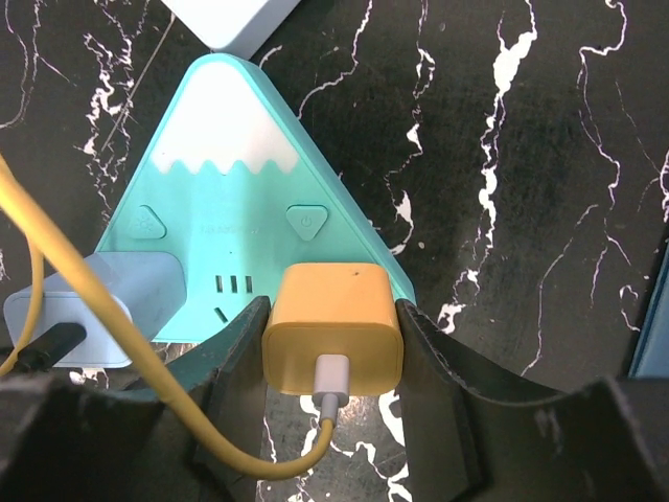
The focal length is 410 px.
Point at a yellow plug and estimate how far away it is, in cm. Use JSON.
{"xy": [332, 307], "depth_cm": 12.5}
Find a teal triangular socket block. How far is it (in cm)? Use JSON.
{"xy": [233, 192], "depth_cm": 15.4}
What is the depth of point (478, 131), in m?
0.19
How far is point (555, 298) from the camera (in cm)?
19.3
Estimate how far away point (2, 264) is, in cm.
21.5
